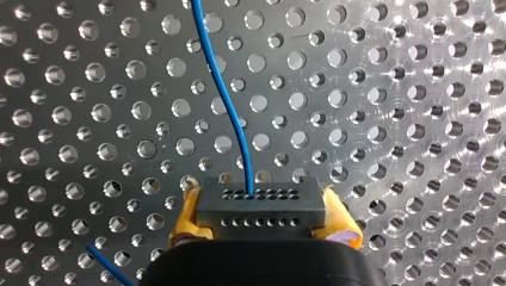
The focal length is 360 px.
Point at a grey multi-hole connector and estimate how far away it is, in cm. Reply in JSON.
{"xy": [278, 213], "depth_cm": 11.5}
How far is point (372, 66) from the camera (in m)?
0.181
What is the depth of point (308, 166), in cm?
19.1
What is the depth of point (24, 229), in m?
0.194
